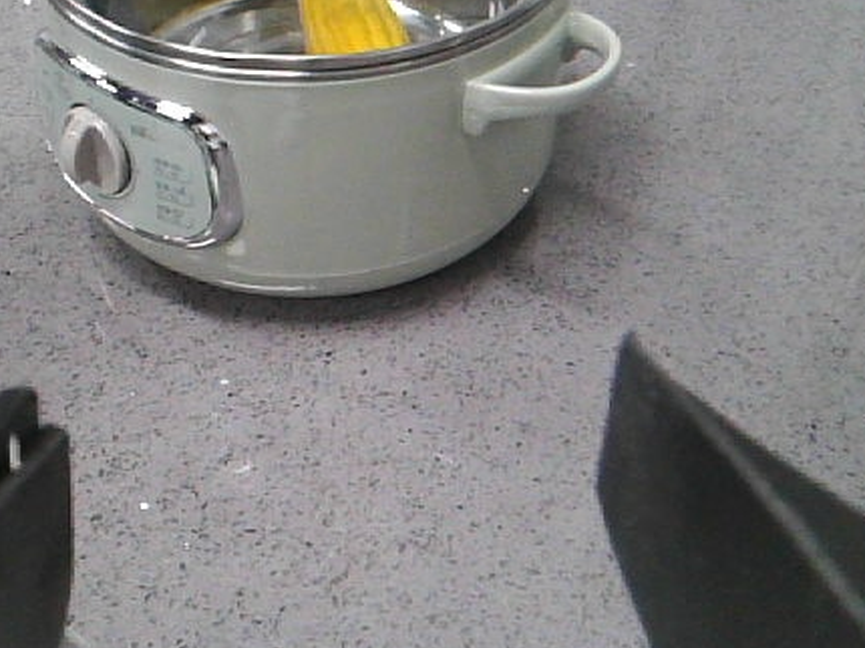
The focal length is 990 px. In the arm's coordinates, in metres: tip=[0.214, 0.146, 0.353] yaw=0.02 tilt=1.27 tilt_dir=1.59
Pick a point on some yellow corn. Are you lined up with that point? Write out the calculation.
Yellow corn: pixel (351, 3)
Spot straight below the gripper: below the image
Offset right in the image: about 0.013 m
Offset up in the image: about 0.351 m
Image right, in the arm's axes = (cos(yaw), sin(yaw)) = (cos(0.02), sin(0.02)) = (1.000, 0.020)
Image up, in the arm's axes = (-sin(yaw), cos(yaw)) = (-0.020, 1.000)
Move = offset right * image right + offset up * image up = 0.013 * (1.000, 0.020) + 0.351 * (-0.020, 1.000) = (0.006, 0.351) m
New position = tip + move = (0.214, 0.146) + (0.006, 0.351) = (0.220, 0.497) m
Distance to move = sqrt(0.006^2 + 0.351^2) = 0.351 m
Lined up (within 0.02 m)? 0.351 >= 0.02, so no
